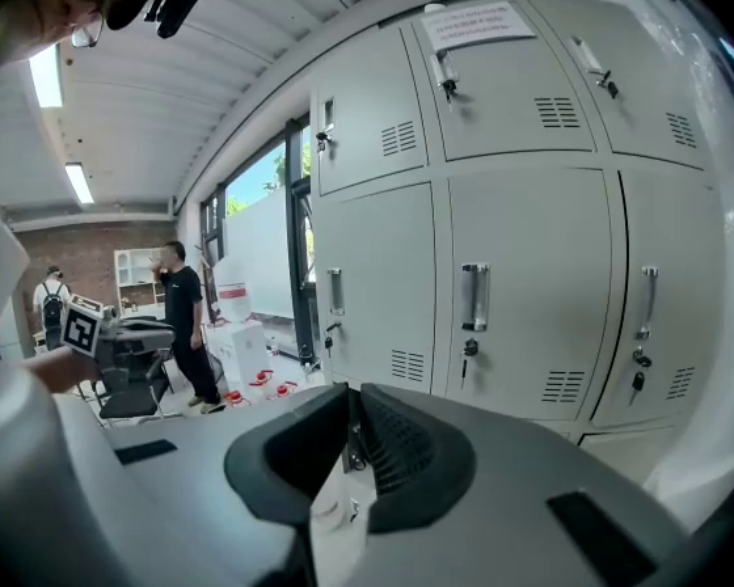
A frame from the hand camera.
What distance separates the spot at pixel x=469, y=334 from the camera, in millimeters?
About 334mm.
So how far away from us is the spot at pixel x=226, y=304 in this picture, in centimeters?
Maybe 131.9cm.
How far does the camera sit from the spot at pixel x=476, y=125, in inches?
It's about 10.4in away.
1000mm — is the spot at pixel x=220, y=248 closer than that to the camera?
No
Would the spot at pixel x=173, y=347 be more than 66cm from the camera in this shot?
Yes
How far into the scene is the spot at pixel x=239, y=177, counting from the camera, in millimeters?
Maybe 2165mm.
